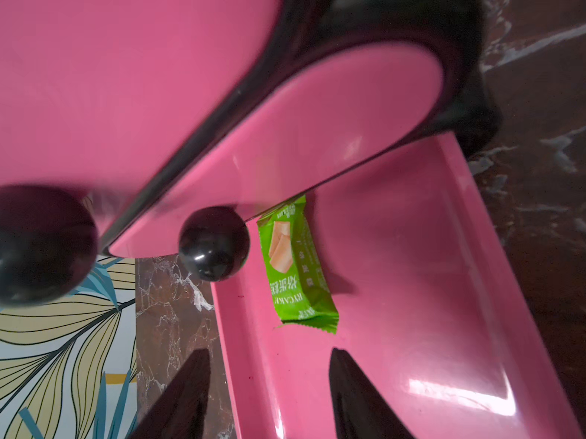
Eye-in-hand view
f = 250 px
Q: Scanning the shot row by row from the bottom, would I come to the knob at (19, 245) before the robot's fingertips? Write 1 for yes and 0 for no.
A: 0
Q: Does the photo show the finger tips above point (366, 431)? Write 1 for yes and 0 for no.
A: 1
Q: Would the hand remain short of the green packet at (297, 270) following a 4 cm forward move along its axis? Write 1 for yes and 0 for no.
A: 1
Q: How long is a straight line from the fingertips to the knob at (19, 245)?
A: around 8 cm
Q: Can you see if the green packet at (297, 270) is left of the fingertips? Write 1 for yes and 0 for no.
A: 0
